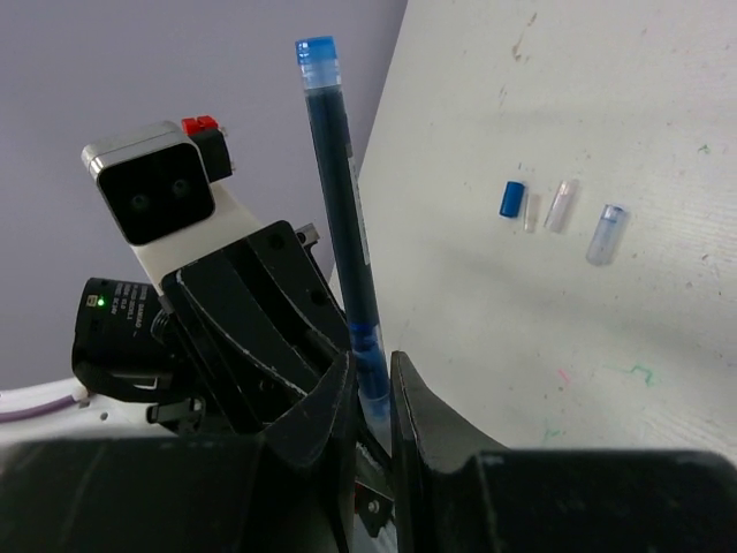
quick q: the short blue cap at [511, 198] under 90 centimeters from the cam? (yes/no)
Yes
